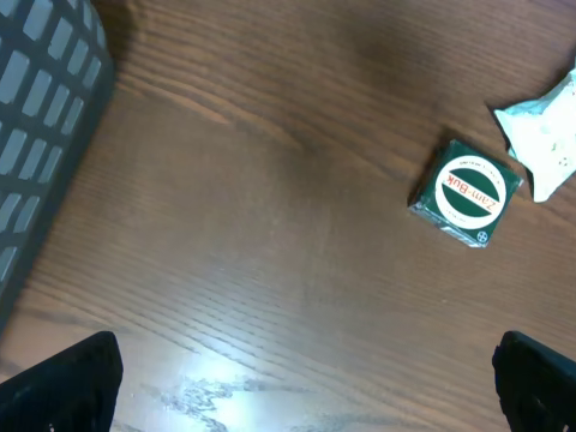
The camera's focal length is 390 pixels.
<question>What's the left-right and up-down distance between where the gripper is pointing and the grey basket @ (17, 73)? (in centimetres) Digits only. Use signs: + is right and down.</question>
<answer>(-14.5, -5.1)</answer>
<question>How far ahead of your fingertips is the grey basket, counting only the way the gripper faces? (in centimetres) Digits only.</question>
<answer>13.7</answer>
